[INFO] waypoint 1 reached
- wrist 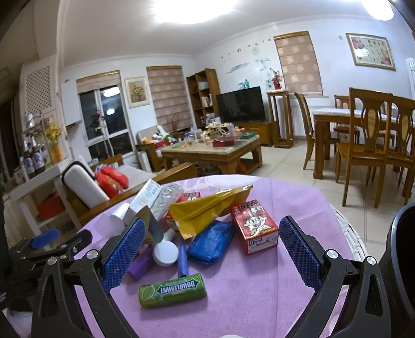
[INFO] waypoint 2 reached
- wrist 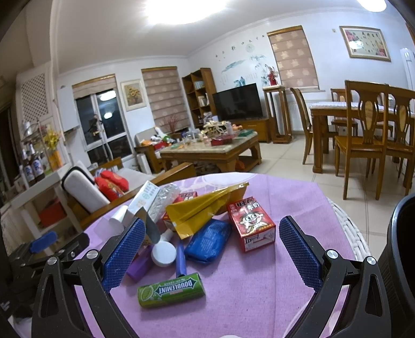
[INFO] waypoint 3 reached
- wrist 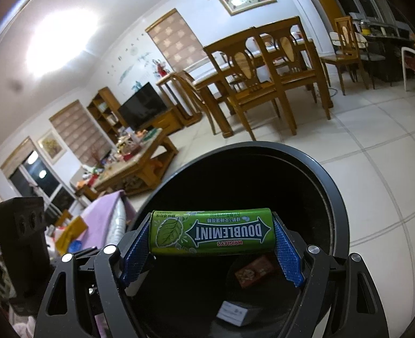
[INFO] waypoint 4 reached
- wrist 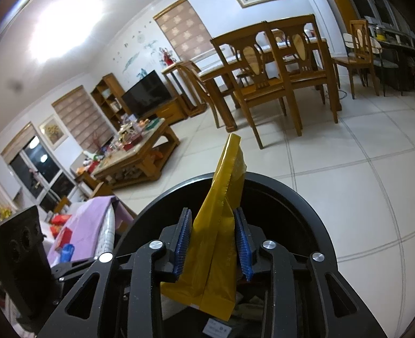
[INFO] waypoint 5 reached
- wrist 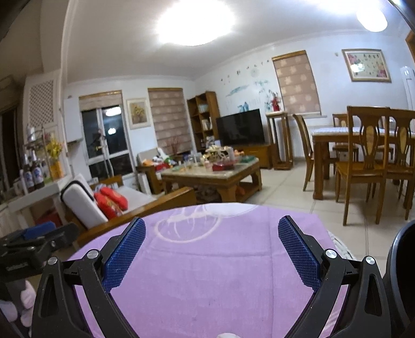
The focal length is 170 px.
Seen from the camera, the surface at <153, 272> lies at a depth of 0.237 metres.
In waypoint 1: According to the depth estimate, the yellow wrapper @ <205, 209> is 0.225 metres from the camera.
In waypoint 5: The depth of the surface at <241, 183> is 2.450 metres.
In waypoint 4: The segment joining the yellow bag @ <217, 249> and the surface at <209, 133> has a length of 2.241 metres.
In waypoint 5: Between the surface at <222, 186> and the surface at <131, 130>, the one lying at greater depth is the surface at <131, 130>.
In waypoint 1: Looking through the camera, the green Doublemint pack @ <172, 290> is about 0.138 metres away.
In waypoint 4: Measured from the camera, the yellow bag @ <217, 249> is 0.100 metres away.
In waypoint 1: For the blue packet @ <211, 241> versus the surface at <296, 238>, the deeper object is the blue packet @ <211, 241>.
